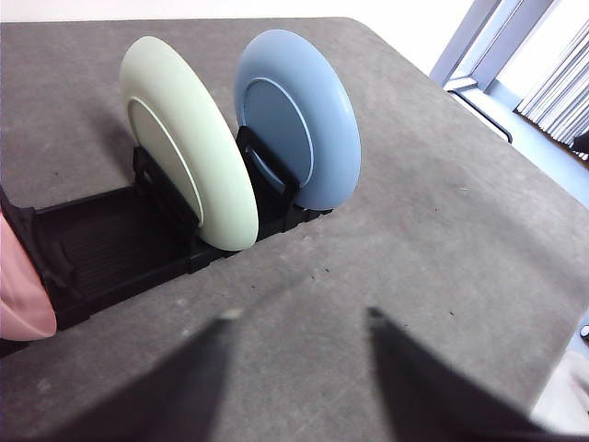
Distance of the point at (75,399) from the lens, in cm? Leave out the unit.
31.6
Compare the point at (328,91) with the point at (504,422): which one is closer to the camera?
point at (504,422)
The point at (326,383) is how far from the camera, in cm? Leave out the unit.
39.2
